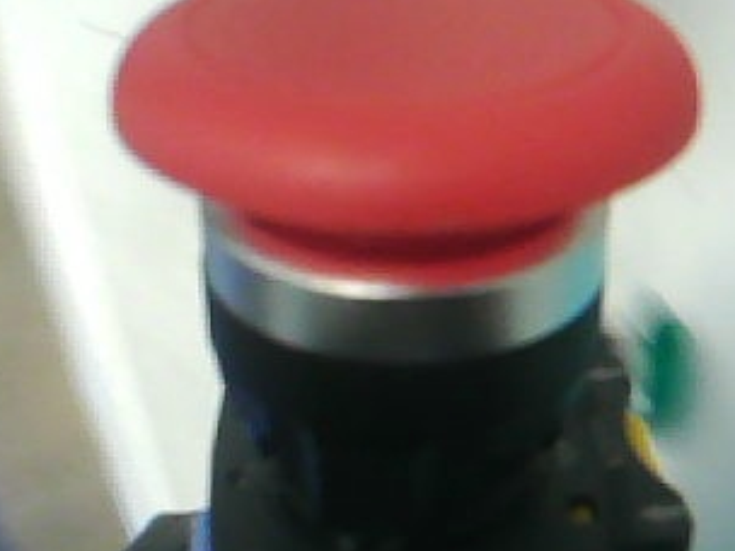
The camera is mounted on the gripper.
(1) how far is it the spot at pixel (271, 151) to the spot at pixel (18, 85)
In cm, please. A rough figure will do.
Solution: 29cm or so.
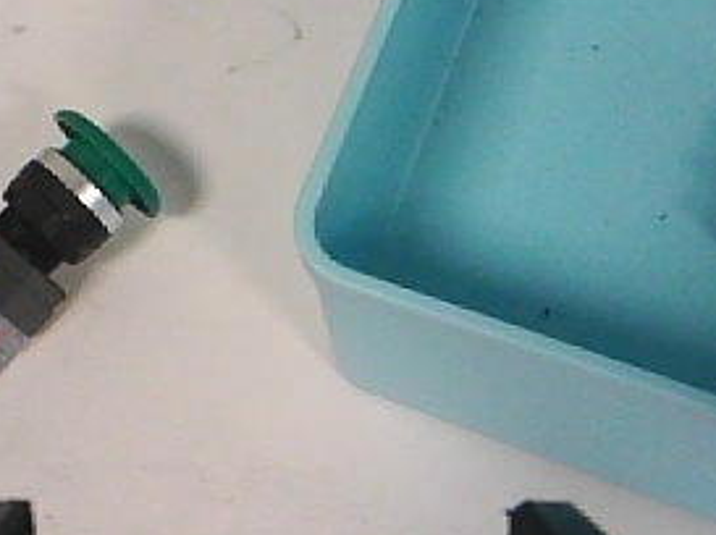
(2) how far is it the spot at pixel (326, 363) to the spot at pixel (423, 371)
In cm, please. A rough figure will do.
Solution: 6cm or so.
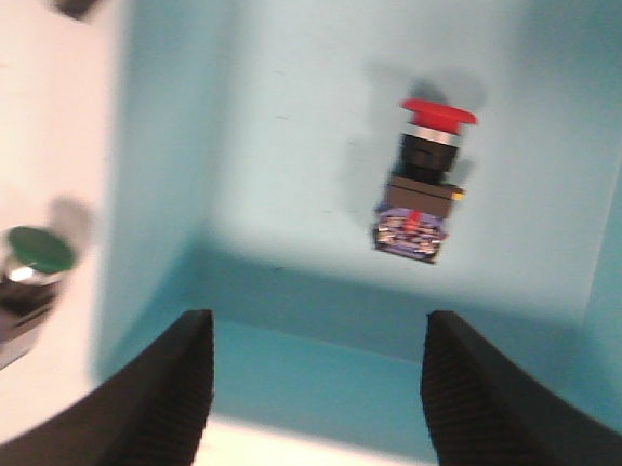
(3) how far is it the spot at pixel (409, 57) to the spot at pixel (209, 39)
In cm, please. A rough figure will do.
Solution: 10cm or so.
